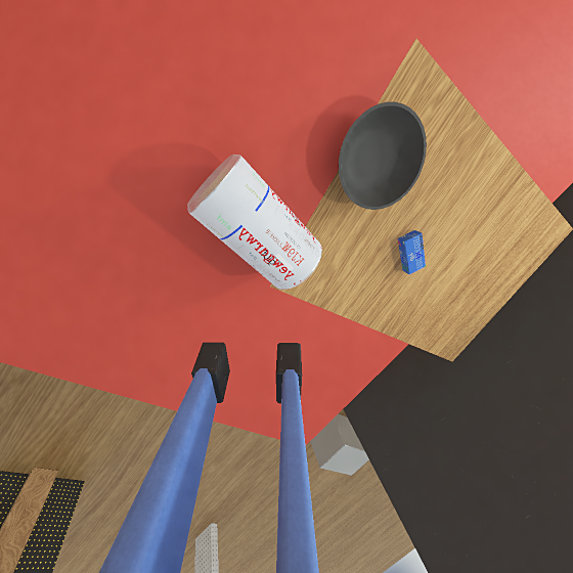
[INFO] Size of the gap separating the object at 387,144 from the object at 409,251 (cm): 6 centimetres
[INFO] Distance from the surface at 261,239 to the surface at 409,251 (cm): 21 centimetres
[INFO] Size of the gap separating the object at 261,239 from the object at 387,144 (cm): 5 centimetres
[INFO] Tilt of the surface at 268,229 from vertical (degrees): 78 degrees
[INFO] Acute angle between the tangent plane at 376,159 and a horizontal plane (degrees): 0 degrees
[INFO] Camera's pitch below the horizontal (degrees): 59 degrees
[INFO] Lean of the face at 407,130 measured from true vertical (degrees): 39 degrees
